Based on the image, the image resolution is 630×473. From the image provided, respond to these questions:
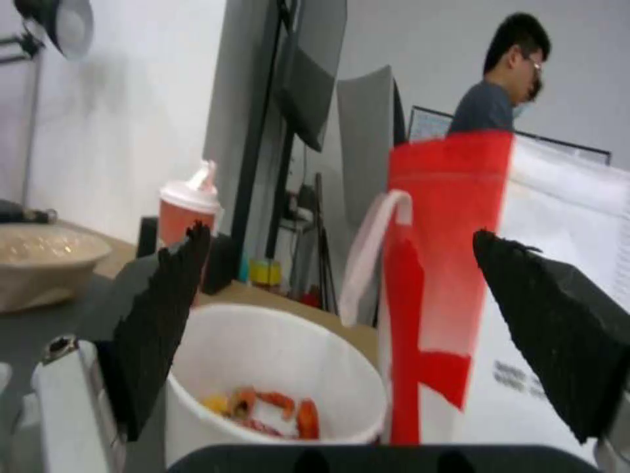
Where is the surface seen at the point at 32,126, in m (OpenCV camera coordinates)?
(-0.846, -0.245, 0.947)

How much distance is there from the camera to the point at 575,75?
246.0 cm

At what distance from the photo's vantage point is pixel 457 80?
2.620 meters

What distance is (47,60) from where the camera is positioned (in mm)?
940

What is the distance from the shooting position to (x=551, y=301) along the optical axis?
8.8cm

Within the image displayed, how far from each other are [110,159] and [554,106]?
3.005m

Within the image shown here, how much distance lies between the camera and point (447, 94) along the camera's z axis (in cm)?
263.7

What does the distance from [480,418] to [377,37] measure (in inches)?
113.59

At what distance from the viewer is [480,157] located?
0.190 meters

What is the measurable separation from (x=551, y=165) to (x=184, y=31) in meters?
0.941

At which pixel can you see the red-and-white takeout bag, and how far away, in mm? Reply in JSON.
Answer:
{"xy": [453, 263], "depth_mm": 210}

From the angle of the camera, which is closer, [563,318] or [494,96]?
[563,318]

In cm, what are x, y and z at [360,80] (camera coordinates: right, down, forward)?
(24.7, -63.5, 173.7)

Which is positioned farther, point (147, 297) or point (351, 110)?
point (351, 110)

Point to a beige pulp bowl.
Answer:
[39, 259]

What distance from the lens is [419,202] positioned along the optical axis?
0.767ft

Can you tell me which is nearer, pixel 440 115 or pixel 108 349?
pixel 108 349

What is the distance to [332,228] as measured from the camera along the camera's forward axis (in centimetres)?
296.3

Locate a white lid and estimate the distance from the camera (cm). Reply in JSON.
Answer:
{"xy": [188, 194], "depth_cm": 45.1}

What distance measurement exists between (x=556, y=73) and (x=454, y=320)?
3070 mm
